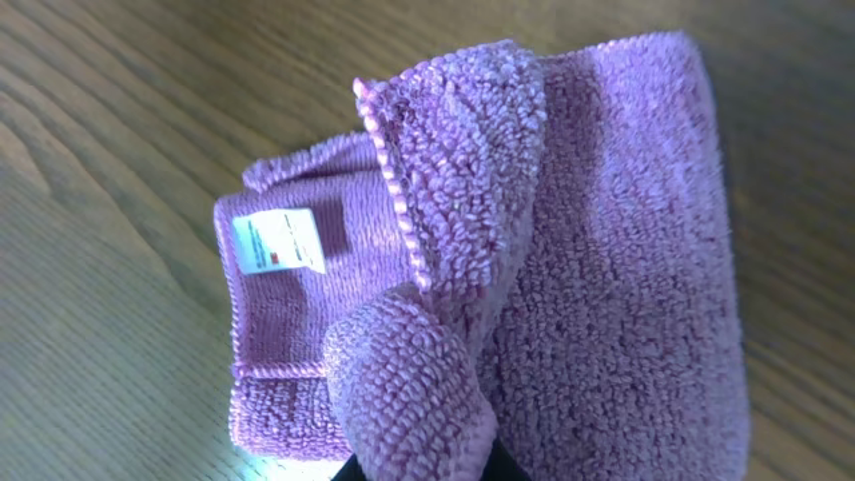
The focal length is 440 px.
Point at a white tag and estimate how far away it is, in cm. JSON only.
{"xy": [277, 241], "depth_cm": 14.4}
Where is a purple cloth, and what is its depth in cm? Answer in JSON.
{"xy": [595, 242], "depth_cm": 11.2}
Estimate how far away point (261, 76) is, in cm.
17.2
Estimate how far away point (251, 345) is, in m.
0.140
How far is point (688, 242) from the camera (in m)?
0.108
